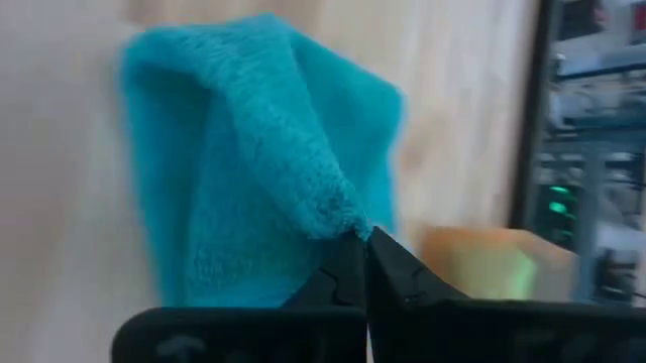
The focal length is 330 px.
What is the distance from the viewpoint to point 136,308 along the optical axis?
123 mm

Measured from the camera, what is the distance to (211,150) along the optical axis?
123 mm

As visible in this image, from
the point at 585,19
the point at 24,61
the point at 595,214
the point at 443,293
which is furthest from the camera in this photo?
the point at 585,19

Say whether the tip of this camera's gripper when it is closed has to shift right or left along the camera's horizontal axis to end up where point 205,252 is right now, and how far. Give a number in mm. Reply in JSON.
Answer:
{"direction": "left", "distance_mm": 55}

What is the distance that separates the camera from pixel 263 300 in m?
0.119

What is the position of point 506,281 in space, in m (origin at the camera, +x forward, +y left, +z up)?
(0.243, -0.136, -0.074)

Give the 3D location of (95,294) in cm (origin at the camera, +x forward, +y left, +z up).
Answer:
(11.4, 8.1, -3.9)

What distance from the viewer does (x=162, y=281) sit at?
0.128 m

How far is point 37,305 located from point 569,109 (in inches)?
141.81

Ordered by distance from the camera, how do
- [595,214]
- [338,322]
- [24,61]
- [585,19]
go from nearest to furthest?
[338,322]
[24,61]
[595,214]
[585,19]

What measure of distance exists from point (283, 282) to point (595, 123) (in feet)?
11.212

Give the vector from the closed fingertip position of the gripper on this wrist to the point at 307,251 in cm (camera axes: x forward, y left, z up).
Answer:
(0.4, 1.7, -0.5)

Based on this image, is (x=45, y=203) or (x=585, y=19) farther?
(x=585, y=19)

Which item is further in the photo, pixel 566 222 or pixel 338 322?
pixel 566 222

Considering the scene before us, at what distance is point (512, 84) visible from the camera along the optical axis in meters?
0.362

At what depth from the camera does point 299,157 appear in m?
0.112

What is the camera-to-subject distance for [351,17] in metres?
0.191

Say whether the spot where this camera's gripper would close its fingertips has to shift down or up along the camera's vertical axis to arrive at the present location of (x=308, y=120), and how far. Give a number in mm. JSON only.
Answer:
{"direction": "up", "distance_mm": 43}

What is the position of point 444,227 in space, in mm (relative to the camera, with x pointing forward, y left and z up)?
(266, -98, -36)

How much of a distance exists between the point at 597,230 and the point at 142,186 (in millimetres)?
2966

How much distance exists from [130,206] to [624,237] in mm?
3029

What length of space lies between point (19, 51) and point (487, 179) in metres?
0.350

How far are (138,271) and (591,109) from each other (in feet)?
11.667

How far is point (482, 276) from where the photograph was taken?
228 millimetres

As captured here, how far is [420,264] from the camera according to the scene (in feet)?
0.250

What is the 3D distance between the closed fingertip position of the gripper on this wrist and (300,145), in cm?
3.8

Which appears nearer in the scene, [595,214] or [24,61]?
[24,61]
